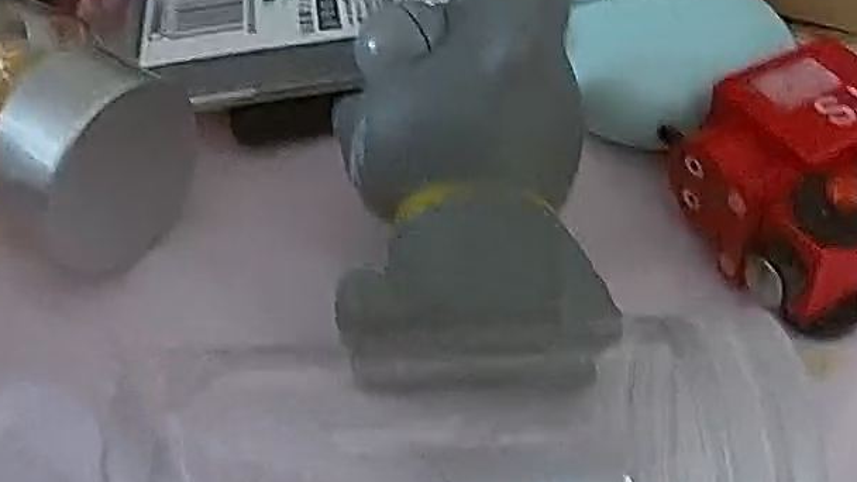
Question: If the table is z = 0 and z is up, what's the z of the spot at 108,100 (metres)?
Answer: Its height is 0.038 m.

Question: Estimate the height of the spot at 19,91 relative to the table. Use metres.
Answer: It's 0.038 m up.

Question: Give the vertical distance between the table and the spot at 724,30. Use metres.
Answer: Its height is 0.020 m.

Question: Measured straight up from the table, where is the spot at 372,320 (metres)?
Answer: Its height is 0.025 m.

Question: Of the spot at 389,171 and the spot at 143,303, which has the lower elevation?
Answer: It's the spot at 143,303.

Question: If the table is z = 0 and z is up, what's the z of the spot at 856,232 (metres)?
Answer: Its height is 0.025 m.

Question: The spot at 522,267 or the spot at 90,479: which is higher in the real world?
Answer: It's the spot at 522,267.

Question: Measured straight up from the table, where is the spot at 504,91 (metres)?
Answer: Its height is 0.045 m.

